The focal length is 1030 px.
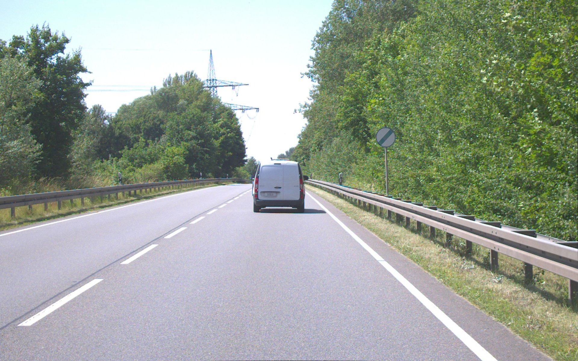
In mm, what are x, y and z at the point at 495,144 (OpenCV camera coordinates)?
(4929, -764, 24446)

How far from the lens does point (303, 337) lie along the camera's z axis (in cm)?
923

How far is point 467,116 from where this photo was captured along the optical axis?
2510 centimetres

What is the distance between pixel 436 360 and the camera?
8142mm

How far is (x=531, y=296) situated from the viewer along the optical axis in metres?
11.5

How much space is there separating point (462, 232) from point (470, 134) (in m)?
10.0

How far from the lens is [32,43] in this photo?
5175 cm

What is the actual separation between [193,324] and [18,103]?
3650 cm

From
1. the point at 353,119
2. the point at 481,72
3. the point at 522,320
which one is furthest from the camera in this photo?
the point at 353,119

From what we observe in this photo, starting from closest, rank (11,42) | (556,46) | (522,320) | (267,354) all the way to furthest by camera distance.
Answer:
(267,354), (522,320), (556,46), (11,42)

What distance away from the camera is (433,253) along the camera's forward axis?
1739 cm

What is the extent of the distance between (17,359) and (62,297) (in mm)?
3570

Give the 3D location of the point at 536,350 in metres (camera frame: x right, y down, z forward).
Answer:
(2.06, 1.43, 8.53)

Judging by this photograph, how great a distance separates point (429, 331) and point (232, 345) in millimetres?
1946

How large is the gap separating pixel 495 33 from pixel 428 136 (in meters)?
9.32

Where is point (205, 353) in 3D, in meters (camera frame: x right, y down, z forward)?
(-0.67, 1.43, 8.40)

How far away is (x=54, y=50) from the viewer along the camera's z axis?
5231 centimetres

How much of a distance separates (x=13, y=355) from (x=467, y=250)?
990 cm

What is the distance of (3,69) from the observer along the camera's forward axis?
50.0 metres

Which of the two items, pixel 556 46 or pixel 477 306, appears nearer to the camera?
pixel 477 306

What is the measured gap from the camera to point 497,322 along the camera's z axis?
10178 mm

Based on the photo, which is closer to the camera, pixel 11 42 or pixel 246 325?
pixel 246 325

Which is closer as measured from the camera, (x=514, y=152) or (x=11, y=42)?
(x=514, y=152)
